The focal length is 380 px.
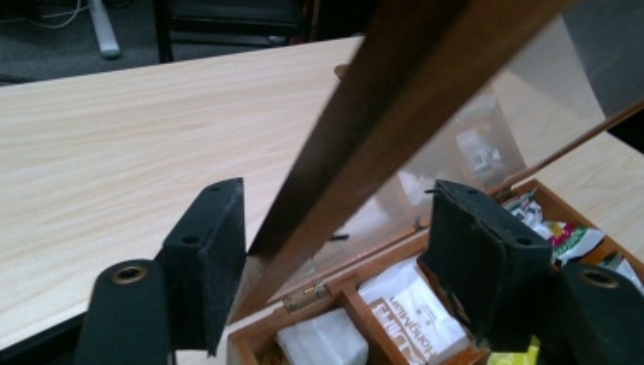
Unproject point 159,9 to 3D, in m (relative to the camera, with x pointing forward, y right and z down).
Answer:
(0.986, -0.436, -0.462)

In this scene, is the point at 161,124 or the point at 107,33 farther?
the point at 107,33

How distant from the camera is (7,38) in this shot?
4.629 ft

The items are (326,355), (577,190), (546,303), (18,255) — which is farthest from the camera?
(577,190)

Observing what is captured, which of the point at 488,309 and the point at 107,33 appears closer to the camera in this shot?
the point at 488,309

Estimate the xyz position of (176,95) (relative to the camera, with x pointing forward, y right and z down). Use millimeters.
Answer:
(370, -146, -87)

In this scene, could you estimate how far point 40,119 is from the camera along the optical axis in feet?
1.02

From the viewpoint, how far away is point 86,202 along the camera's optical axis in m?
0.26

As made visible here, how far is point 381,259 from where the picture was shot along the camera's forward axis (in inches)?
8.56

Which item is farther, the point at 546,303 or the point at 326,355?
the point at 326,355

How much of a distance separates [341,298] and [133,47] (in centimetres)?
169.0

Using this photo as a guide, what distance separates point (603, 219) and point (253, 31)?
0.97 metres

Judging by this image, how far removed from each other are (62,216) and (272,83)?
9.80 inches

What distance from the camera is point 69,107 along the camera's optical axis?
0.33m

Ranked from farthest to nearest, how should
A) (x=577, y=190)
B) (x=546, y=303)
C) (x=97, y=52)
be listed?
(x=97, y=52), (x=577, y=190), (x=546, y=303)

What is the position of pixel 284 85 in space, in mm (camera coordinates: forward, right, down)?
(421, -42, -109)

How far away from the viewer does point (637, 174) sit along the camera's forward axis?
0.43m

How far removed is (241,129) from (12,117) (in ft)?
0.63

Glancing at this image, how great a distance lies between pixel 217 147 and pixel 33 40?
161.9cm

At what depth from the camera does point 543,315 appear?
0.212ft

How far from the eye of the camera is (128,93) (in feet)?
1.17

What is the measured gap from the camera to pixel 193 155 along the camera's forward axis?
0.32 meters

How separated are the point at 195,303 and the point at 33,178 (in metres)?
0.27
